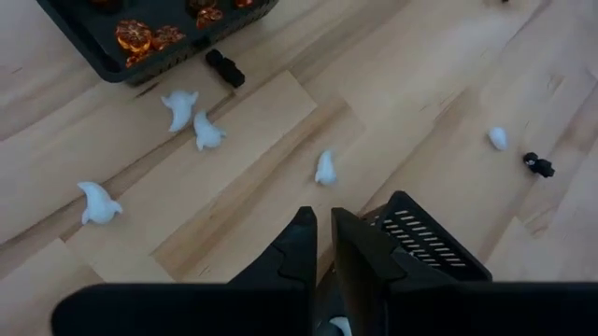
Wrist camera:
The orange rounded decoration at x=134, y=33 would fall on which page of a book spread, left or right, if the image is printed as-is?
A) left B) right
A

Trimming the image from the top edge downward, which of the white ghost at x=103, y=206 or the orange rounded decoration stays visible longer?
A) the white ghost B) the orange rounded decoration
A

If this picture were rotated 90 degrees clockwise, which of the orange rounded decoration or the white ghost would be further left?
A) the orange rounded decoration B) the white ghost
B

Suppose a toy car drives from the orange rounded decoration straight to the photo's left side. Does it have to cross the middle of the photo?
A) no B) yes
A

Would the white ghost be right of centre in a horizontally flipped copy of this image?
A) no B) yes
B

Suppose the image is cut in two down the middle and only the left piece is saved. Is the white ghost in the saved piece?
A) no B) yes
B

